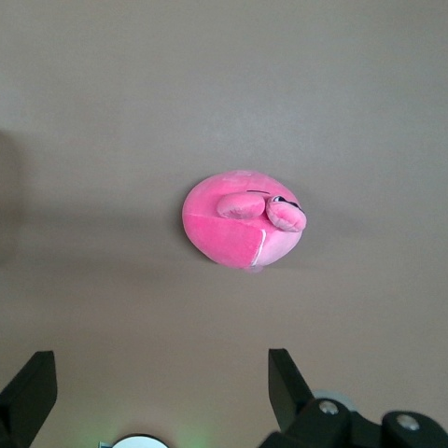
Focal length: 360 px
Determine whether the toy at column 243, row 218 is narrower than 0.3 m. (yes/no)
Yes.
